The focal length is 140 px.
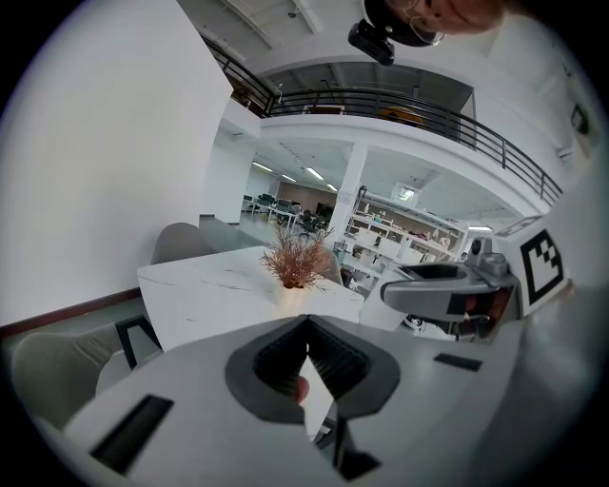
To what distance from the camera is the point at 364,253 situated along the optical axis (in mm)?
2549

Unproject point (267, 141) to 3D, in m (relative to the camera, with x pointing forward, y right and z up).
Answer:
(3.092, -0.931, 2.560)

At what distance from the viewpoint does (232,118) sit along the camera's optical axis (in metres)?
2.155

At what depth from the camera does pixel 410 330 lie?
156.4cm

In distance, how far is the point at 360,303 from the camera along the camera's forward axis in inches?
23.72

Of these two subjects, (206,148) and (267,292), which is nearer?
(267,292)

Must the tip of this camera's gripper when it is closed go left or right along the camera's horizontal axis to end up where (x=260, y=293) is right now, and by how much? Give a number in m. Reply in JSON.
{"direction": "left", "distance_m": 0.166}

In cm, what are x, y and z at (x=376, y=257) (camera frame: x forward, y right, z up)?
(251.9, 132.3, -25.5)

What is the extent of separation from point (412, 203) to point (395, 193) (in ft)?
1.020

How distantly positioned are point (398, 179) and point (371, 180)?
38.22 inches

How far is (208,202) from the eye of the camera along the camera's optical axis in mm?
3674

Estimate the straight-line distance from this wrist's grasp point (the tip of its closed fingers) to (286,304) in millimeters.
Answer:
373

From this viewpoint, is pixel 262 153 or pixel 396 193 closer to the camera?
pixel 396 193

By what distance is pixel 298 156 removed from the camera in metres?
4.109

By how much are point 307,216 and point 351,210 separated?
275.0 centimetres

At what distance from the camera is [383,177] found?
346.9 cm

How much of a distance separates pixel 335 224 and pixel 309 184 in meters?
3.223

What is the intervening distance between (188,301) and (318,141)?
3002 millimetres

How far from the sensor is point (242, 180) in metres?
4.330

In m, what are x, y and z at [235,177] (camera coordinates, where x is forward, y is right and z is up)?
(4.083, -2.213, 2.110)

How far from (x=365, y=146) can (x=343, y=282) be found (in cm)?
218.3

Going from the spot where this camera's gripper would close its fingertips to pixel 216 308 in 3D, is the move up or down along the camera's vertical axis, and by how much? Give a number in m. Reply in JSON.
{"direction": "down", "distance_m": 0.131}

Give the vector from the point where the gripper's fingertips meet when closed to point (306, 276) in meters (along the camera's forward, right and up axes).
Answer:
(0.300, -0.003, -0.041)

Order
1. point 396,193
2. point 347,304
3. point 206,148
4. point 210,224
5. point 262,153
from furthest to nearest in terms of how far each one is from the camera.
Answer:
1. point 262,153
2. point 210,224
3. point 396,193
4. point 206,148
5. point 347,304

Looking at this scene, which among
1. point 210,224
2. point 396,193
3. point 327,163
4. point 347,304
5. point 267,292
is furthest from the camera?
point 327,163

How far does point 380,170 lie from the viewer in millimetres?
3149
